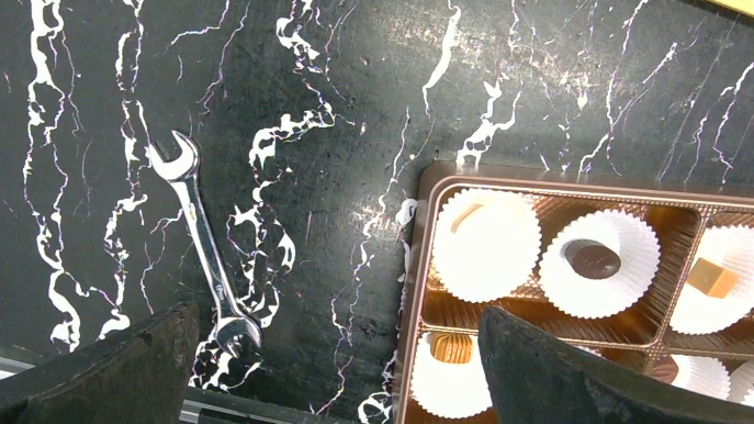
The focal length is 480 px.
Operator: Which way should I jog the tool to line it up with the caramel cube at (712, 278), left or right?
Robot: Right.
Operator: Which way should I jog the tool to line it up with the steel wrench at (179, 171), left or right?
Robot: Left.
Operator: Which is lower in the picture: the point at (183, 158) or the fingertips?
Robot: The fingertips.
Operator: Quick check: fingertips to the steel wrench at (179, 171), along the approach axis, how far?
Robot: 17.0 centimetres.
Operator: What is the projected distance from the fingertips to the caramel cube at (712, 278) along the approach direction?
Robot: 11.0 centimetres.
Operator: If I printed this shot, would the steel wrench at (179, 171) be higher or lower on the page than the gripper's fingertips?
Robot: Higher.
